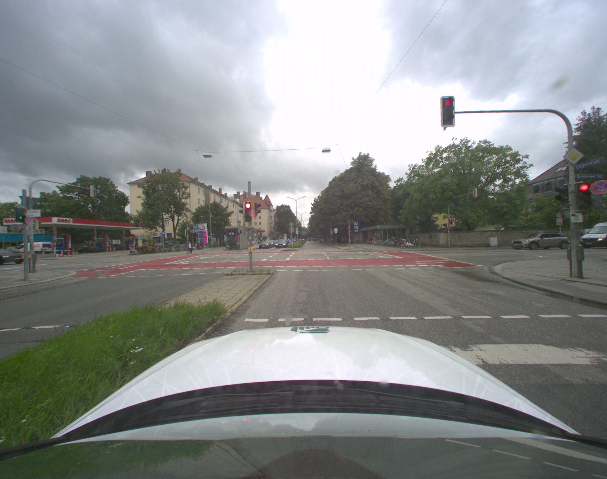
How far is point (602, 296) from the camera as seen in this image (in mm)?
5402

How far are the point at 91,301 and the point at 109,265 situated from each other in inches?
529

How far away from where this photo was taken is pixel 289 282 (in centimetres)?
817

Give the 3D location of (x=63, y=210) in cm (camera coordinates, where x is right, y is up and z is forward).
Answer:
(-5744, 686, 5724)

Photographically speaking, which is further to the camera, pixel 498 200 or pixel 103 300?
pixel 498 200

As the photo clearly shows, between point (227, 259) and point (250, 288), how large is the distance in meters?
13.7

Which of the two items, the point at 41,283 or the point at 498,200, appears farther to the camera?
the point at 498,200

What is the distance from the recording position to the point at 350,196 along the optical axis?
4907 centimetres

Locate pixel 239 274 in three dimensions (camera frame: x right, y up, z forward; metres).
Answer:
(-2.67, -1.45, 9.92)

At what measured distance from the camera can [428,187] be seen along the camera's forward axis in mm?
25346

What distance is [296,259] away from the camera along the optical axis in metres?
17.1

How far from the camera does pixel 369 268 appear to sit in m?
11.5

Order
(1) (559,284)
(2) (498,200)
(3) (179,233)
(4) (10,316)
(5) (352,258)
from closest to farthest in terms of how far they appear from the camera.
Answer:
(4) (10,316) → (1) (559,284) → (5) (352,258) → (2) (498,200) → (3) (179,233)

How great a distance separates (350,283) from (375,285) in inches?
33.3

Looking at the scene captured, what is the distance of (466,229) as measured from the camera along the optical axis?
27.4m

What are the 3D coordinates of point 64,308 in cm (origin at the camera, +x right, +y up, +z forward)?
(-593, -170, 595)

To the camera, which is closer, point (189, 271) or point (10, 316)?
point (10, 316)

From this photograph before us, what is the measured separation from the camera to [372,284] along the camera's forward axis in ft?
25.1

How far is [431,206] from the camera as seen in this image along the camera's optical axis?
27.4m

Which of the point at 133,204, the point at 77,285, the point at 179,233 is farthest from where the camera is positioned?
the point at 133,204

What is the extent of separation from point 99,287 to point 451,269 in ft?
47.2

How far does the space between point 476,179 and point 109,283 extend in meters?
32.9

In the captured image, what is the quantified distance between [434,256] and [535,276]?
28.8 feet
